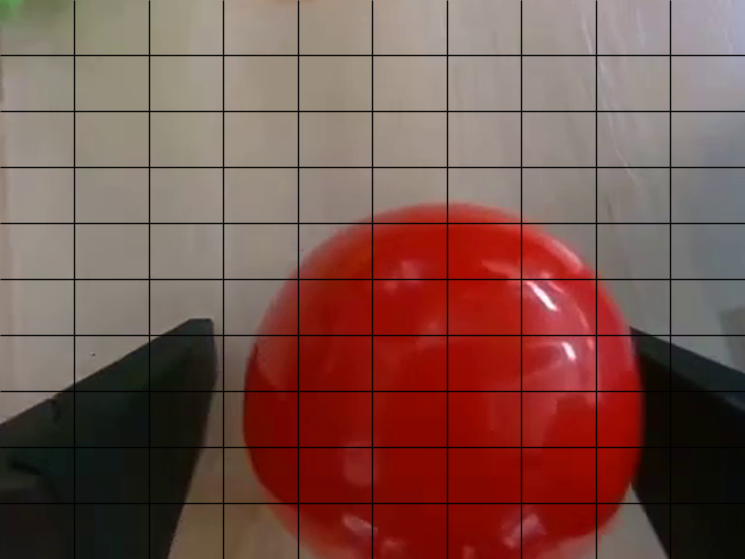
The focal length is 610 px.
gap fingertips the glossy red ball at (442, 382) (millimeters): 43
